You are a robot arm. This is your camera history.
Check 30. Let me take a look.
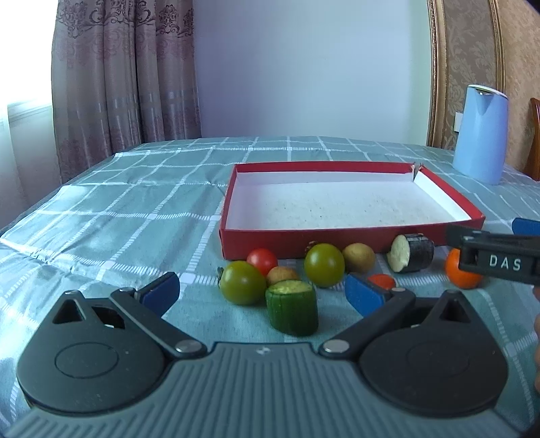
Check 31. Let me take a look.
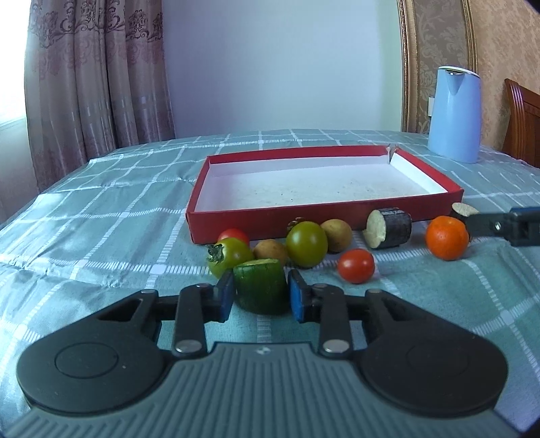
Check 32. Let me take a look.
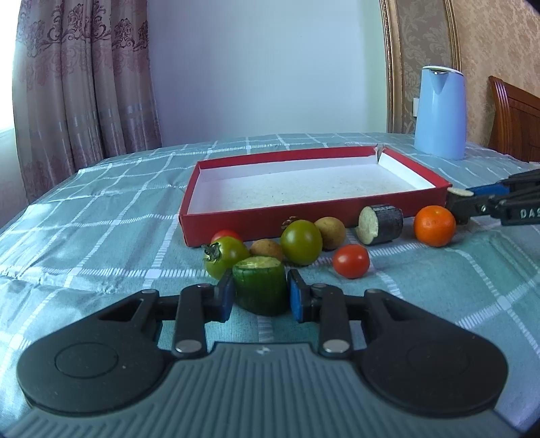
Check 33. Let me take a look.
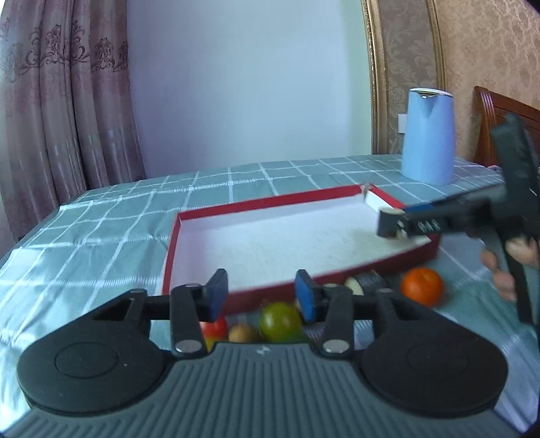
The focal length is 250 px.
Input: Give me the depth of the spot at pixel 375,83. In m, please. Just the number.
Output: 0.914
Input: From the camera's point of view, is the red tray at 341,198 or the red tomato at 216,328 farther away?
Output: red tray
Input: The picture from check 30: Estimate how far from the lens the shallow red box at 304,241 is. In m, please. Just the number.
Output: 0.224
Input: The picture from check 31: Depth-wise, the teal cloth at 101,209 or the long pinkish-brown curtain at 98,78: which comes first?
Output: teal cloth
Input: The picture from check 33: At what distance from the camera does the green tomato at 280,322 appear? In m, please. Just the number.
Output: 0.178
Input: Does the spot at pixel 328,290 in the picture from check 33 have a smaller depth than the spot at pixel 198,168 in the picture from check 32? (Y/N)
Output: Y
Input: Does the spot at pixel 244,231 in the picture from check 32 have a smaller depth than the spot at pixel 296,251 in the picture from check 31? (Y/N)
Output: N
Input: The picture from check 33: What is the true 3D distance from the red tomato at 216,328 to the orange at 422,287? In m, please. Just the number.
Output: 0.185
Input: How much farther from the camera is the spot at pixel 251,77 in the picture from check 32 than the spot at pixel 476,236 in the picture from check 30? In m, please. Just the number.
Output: 1.001
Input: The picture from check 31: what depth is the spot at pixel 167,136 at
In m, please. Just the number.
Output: 1.336
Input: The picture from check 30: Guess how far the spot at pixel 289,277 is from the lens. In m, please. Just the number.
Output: 0.185
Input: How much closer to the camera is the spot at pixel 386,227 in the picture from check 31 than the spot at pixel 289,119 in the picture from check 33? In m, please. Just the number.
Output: 0.956
